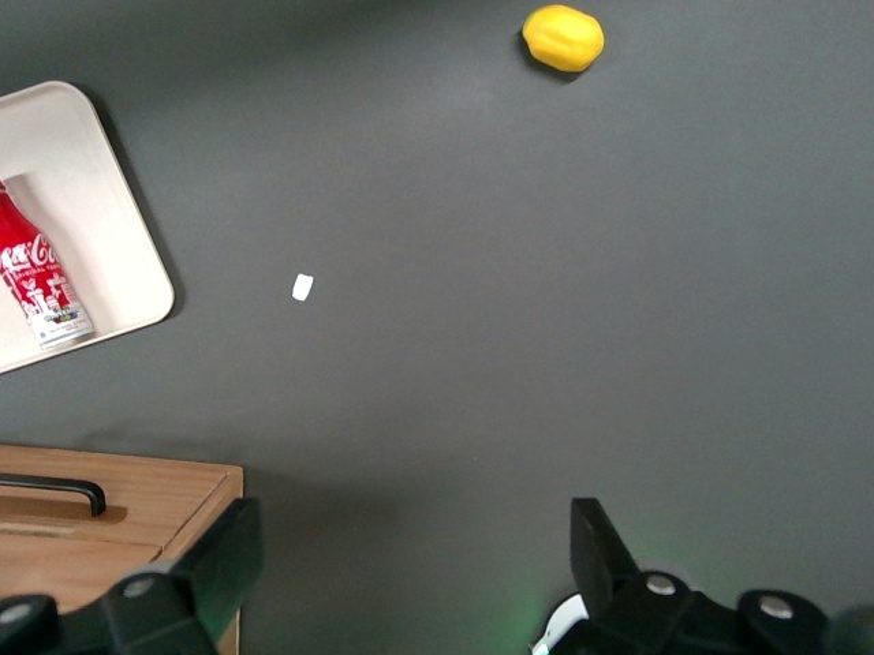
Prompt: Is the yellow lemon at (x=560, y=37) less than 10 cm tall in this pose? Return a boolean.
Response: true

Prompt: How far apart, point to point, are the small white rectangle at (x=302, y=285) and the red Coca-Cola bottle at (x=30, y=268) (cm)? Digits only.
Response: 28.5

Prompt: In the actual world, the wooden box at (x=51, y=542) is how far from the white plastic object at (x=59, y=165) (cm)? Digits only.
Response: 39.0

